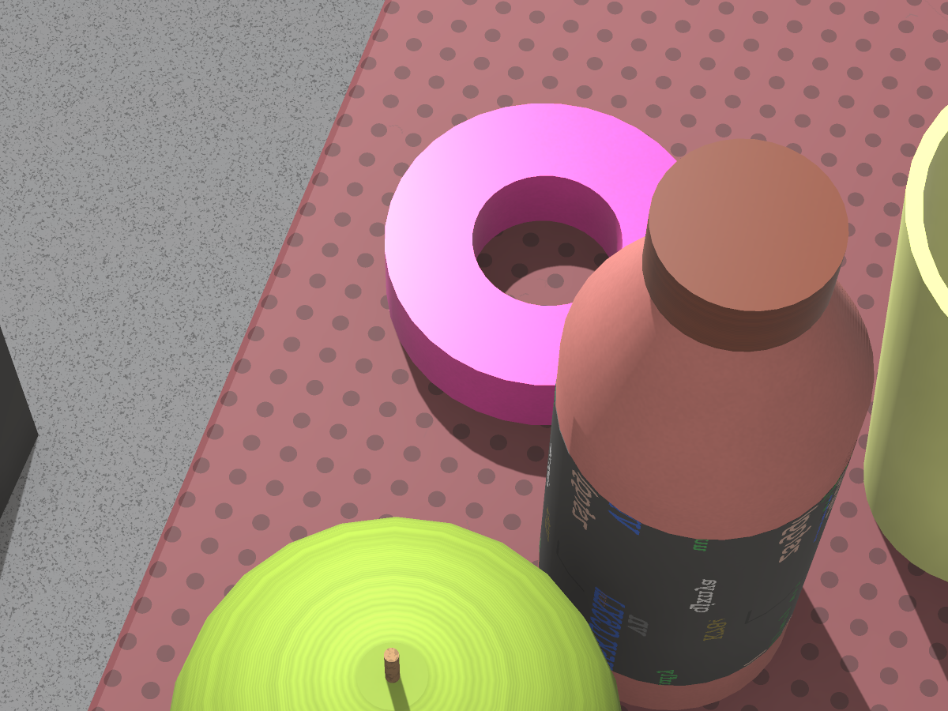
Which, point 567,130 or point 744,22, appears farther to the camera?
point 744,22

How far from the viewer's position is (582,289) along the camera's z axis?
395 millimetres

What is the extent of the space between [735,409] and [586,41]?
196 mm

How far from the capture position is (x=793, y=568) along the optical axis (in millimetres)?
420

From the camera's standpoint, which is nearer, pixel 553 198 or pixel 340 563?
pixel 340 563

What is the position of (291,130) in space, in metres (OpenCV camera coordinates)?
(-0.110, -0.135, 1.409)

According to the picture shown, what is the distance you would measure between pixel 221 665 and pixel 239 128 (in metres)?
1.028

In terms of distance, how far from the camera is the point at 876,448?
1.535ft

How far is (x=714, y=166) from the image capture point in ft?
1.166

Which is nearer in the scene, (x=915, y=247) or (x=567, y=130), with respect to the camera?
(x=915, y=247)

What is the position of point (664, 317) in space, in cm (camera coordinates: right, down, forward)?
(2.9, -0.6, 35.8)

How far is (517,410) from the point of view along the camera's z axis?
0.494 meters

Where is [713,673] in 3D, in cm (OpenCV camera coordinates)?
(4.6, 6.2, 45.3)

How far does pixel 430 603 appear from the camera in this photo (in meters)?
0.400

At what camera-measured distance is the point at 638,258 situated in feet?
1.225

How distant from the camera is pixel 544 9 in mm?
548

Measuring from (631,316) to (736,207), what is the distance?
0.091ft

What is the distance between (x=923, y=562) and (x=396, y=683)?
0.139 m

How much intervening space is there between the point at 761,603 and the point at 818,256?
9.8 centimetres

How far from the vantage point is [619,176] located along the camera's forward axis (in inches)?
19.89

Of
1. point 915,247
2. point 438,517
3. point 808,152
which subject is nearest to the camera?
point 915,247

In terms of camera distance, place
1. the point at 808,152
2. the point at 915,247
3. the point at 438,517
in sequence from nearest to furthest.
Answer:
1. the point at 915,247
2. the point at 438,517
3. the point at 808,152

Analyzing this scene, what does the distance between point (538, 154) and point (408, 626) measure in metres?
0.144
